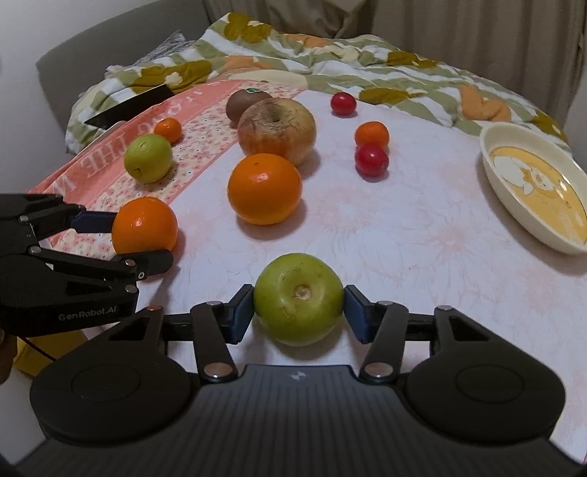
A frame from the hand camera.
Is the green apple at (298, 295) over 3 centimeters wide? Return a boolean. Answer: True
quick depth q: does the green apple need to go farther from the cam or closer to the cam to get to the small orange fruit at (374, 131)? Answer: Farther
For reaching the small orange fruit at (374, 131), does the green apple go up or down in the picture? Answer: Up
